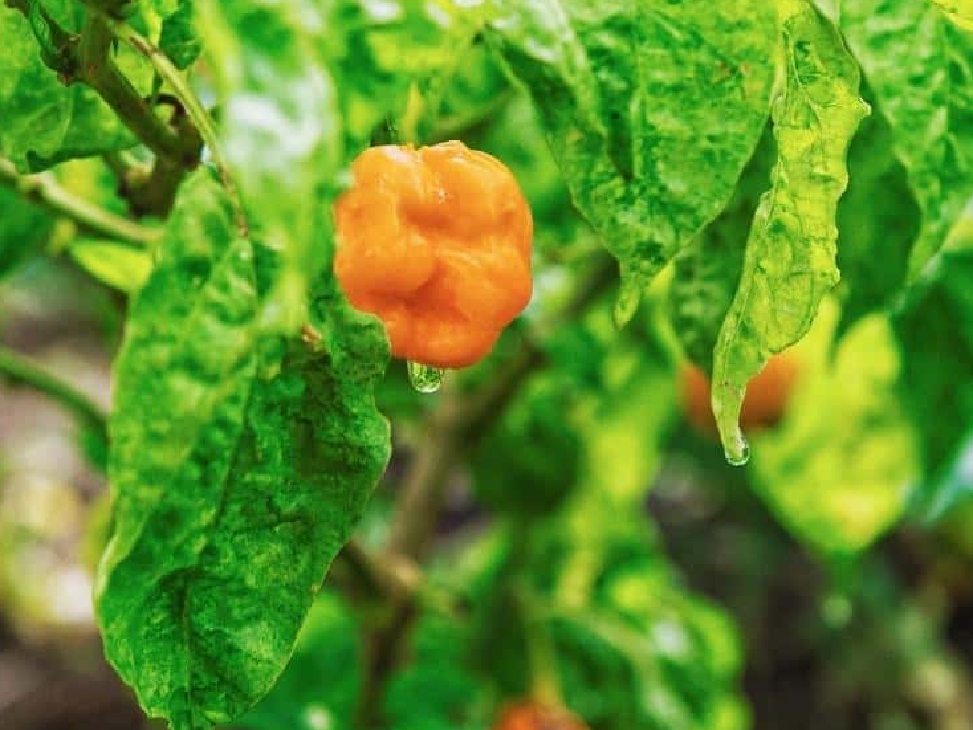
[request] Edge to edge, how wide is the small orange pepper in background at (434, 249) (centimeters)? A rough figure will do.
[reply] 4 centimeters
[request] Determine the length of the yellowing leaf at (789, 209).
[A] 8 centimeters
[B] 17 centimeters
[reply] A
